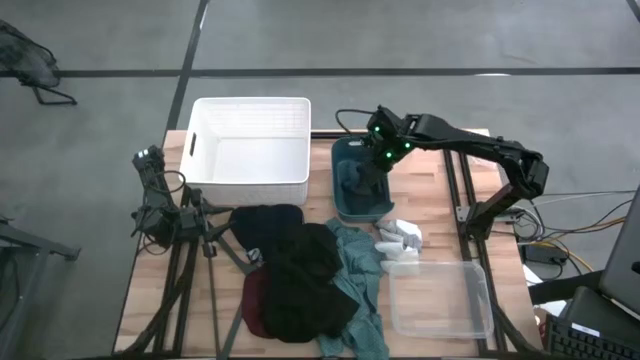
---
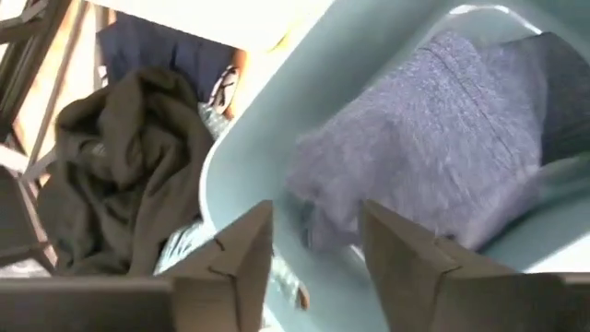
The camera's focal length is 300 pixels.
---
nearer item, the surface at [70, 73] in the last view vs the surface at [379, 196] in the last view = the surface at [379, 196] in the last view
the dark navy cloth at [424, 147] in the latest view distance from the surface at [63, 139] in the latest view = 14 inches
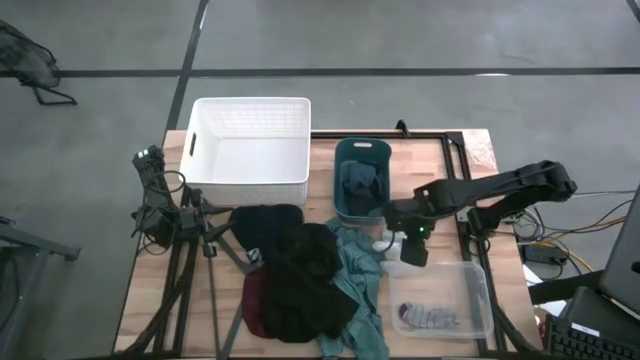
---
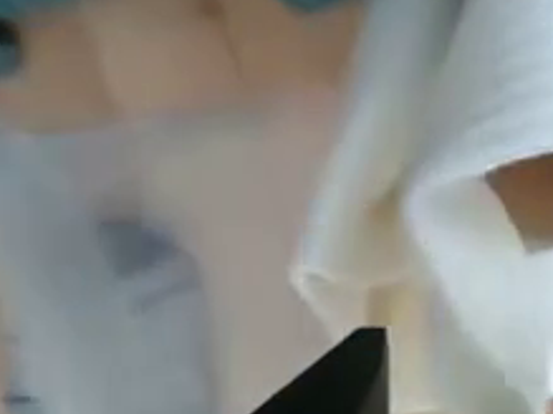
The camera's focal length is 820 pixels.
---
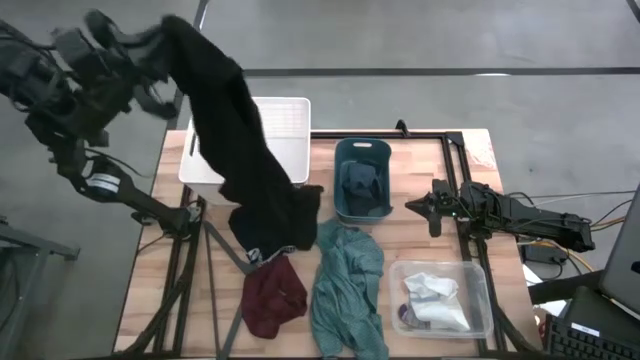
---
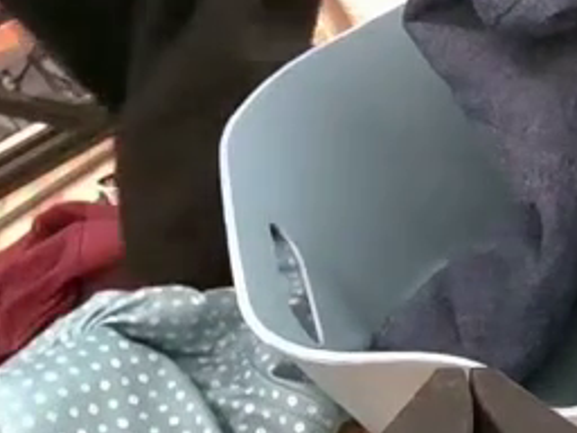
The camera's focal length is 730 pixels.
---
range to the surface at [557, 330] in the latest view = 10 inches
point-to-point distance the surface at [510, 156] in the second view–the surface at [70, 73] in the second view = 24 inches
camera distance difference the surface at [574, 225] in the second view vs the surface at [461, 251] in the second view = 4 inches
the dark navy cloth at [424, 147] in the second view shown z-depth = 7 inches
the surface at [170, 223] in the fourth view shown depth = 11 inches
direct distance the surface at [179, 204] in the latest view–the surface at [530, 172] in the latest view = 7 inches
